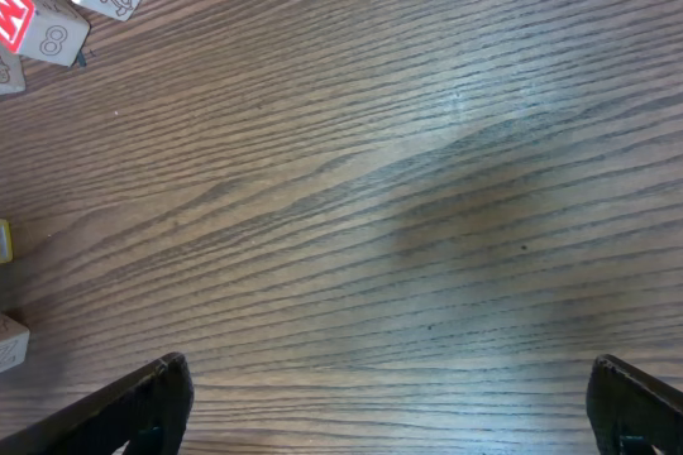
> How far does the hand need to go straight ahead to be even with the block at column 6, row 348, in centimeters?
14.7
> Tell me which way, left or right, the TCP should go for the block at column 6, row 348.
left
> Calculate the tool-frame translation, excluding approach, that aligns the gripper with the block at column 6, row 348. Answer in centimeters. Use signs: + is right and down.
(-26.3, 12.2)
